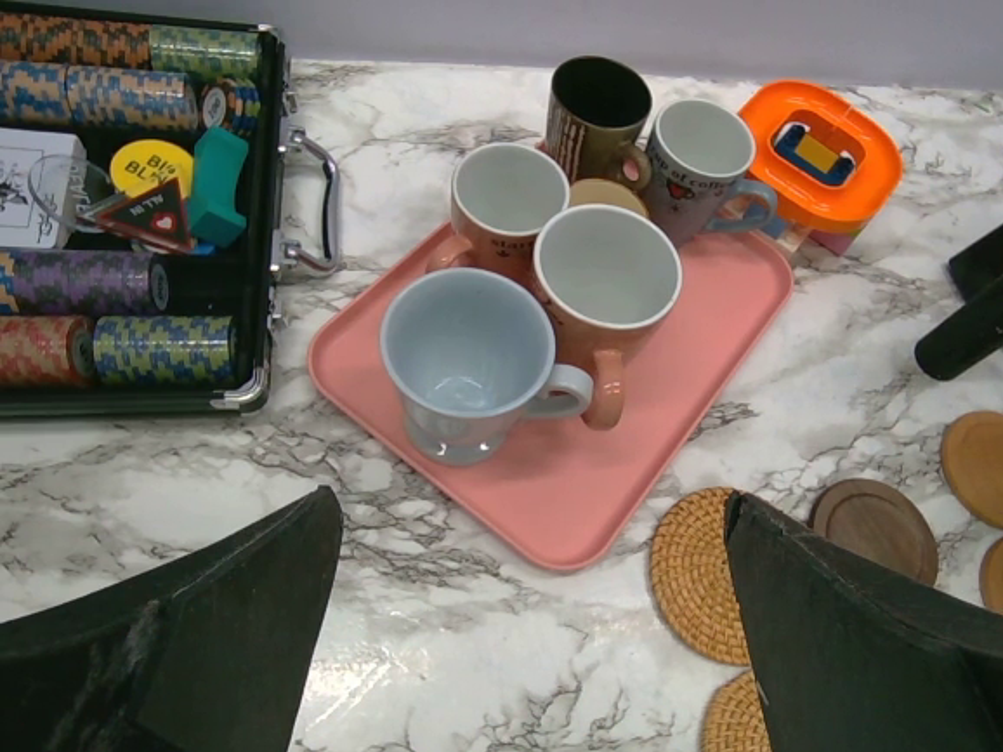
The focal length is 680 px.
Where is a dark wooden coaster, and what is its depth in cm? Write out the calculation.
Position in the image: (865, 516)
Endpoints: (821, 495), (937, 550)
Size in the image = sqrt((937 - 821)**2 + (550 - 495)**2) = 128 px
True size ~ 8.5 cm
Depth = focal length * true size / size in the image = 680 * 8.5 / 128 = 45.2 cm
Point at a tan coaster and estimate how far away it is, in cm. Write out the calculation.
Position in the image: (691, 582)
Endpoints: (688, 496), (703, 653)
Size in the image = sqrt((703 - 688)**2 + (653 - 496)**2) = 158 px
True size ~ 9.4 cm
Depth = focal length * true size / size in the image = 680 * 9.4 / 158 = 40.5 cm
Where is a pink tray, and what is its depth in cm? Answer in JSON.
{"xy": [564, 485], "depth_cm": 41.7}
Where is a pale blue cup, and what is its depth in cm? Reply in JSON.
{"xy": [469, 343], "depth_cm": 38.6}
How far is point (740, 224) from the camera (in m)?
0.485
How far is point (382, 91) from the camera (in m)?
0.526
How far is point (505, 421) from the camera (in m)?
0.345
